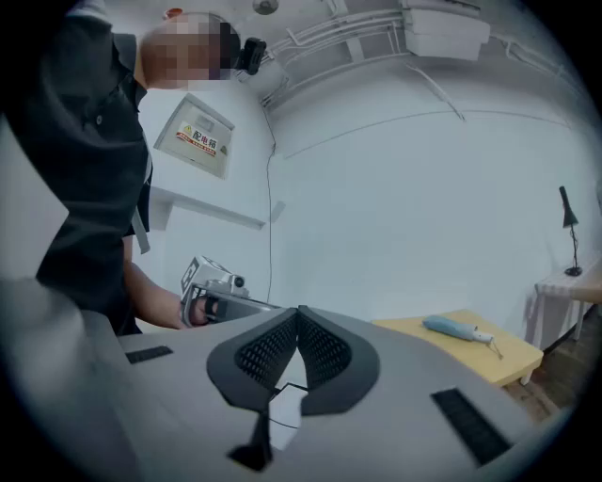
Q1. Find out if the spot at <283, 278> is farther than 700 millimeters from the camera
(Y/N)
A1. Y

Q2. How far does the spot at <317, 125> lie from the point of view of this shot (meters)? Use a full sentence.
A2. The distance from the camera to the spot at <317, 125> is 1.160 meters.

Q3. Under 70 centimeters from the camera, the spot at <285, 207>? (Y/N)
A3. N

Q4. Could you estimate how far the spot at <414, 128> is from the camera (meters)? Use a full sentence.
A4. The estimated depth of the spot at <414, 128> from the camera is 0.757 meters.

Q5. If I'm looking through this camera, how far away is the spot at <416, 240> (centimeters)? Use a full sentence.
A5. The distance from the camera to the spot at <416, 240> is 72.8 centimeters.

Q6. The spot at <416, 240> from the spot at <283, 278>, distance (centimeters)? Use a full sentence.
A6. As the crow flies, the spot at <416, 240> to the spot at <283, 278> is 96.8 centimeters.

